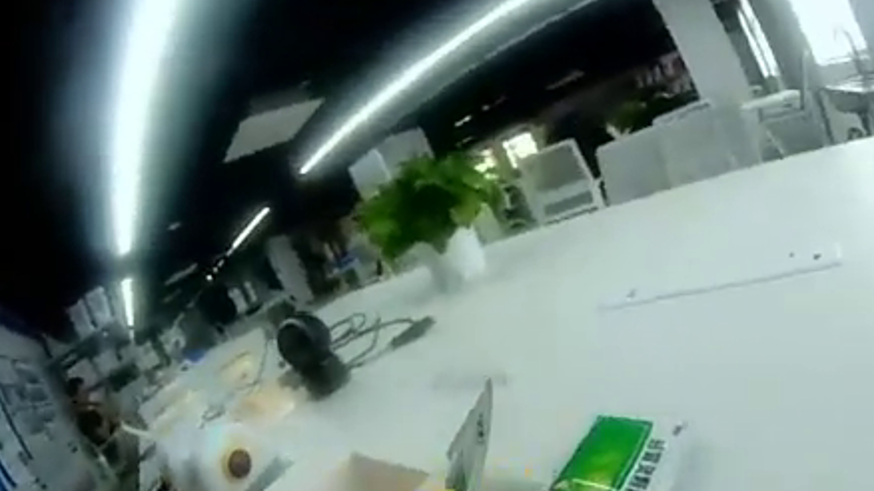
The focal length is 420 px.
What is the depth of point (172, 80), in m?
2.08
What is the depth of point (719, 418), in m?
0.24
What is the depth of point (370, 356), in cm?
76.4
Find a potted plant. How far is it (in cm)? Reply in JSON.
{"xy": [428, 206], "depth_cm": 88.7}
